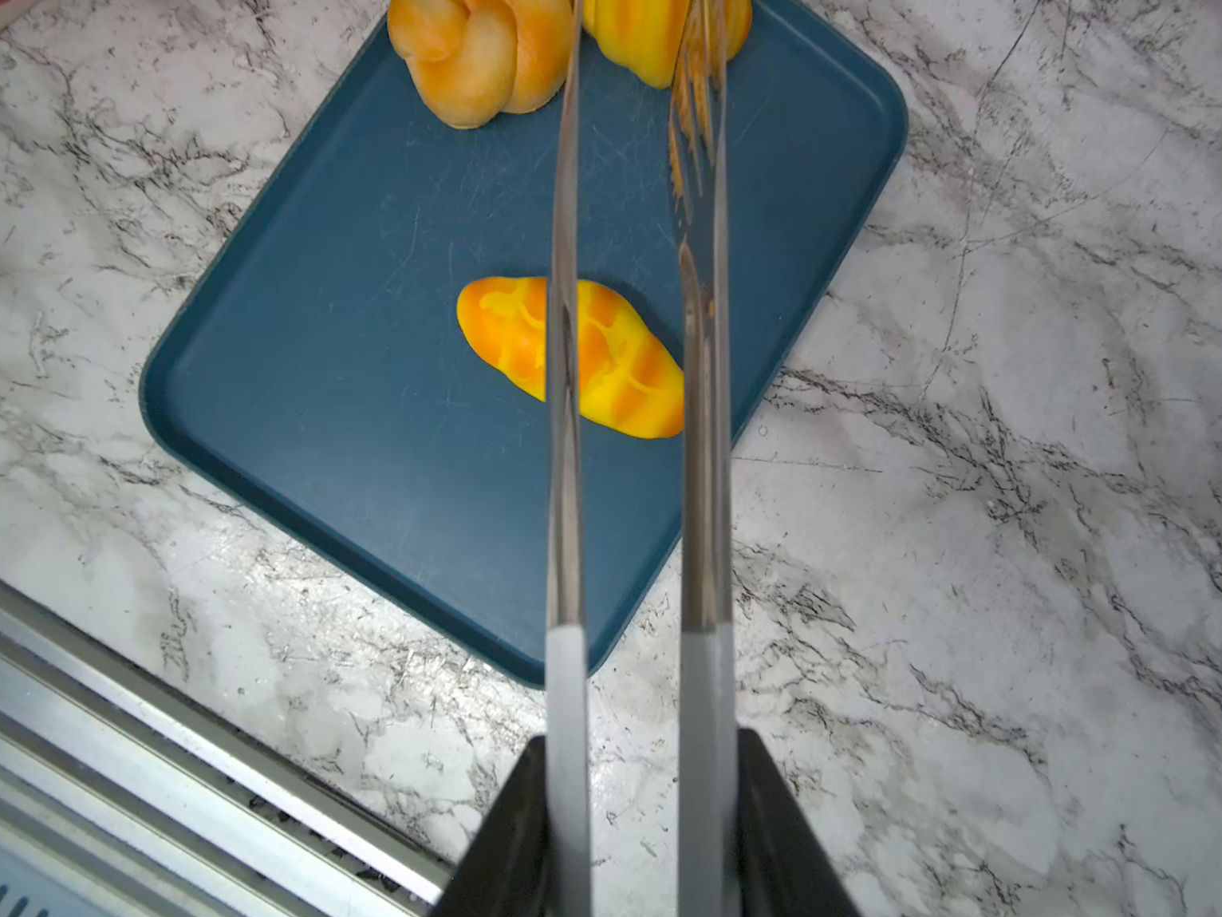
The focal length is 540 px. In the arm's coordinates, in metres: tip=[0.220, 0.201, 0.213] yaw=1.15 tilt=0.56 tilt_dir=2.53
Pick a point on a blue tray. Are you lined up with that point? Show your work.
Blue tray: at (357, 413)
Going straight down, the gripper lands at: (642, 770)
Offset right in the picture ≈ -0.129 m
Offset up in the picture ≈ 0.091 m
Picture right, in the arm's axes = (cos(yaw), sin(yaw)) = (cos(1.15), sin(1.15)) = (0.408, 0.913)
Picture up, in the arm's axes = (-sin(yaw), cos(yaw)) = (-0.913, 0.408)
Move = offset right * picture right + offset up * picture up = -0.129 * (0.408, 0.913) + 0.091 * (-0.913, 0.408) = (-0.136, -0.081) m
Target = tip + move = (0.220, 0.201) + (-0.136, -0.081) = (0.084, 0.120) m
Length of the move = sqrt((-0.136)^2 + (-0.081)^2) = 0.158 m
Lined up (within 0.02 m)? 0.158 >= 0.02, so no
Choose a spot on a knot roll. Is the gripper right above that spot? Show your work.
Knot roll: at (478, 55)
Going straight down, the gripper lands at: (642, 770)
Offset right in the picture ≈ -0.064 m
Offset up in the picture ≈ 0.252 m
Picture right, in the arm's axes = (cos(yaw), sin(yaw)) = (cos(1.15), sin(1.15)) = (0.408, 0.913)
Picture up, in the arm's axes = (-sin(yaw), cos(yaw)) = (-0.913, 0.408)
Move = offset right * picture right + offset up * picture up = -0.064 * (0.408, 0.913) + 0.252 * (-0.913, 0.408) = (-0.256, 0.044) m
Target = tip + move = (0.220, 0.201) + (-0.256, 0.044) = (-0.036, 0.245) m
Length of the move = sqrt((-0.256)^2 + 0.044^2) = 0.260 m
Lined up (within 0.02 m)? 0.260 >= 0.02, so no
